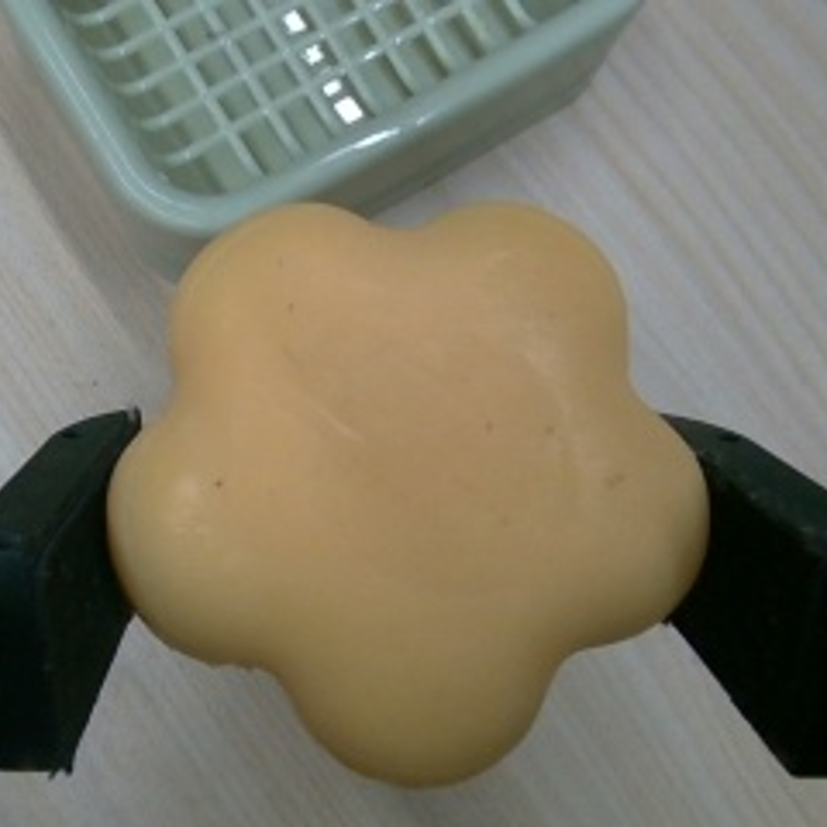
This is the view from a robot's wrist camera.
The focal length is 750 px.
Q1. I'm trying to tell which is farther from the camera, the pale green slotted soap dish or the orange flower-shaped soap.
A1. pale green slotted soap dish

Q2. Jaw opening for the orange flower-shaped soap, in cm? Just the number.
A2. 5.7

